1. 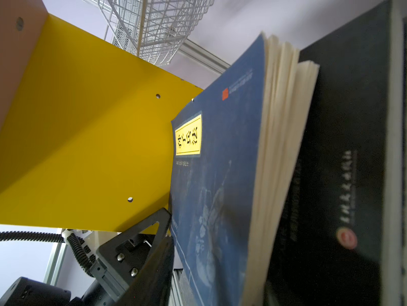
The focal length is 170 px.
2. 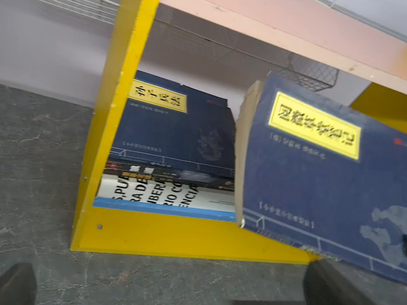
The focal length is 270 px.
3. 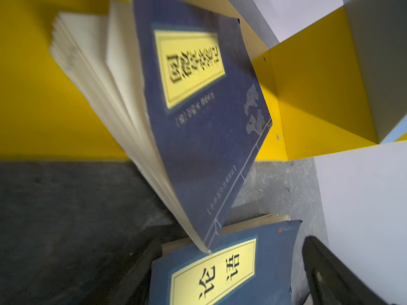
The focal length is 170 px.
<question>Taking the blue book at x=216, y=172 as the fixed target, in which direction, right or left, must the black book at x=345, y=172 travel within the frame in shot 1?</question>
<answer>Left</answer>
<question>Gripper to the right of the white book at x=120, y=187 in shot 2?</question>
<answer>Yep</answer>
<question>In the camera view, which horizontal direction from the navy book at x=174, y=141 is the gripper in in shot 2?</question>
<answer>Left</answer>
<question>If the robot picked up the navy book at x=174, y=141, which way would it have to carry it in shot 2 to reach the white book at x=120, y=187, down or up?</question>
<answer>Down</answer>
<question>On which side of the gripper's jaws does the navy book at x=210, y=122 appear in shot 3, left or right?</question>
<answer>Left</answer>
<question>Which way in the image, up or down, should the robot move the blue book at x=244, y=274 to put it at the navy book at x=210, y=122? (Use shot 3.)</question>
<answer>Up</answer>
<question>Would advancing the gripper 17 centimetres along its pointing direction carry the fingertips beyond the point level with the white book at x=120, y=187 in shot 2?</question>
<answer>Nope</answer>
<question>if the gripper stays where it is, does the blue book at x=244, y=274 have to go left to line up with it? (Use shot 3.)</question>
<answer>Yep</answer>
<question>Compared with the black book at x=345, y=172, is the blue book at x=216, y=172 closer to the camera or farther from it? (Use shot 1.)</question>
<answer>Farther</answer>
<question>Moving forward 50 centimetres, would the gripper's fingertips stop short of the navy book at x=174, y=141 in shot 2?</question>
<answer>Nope</answer>
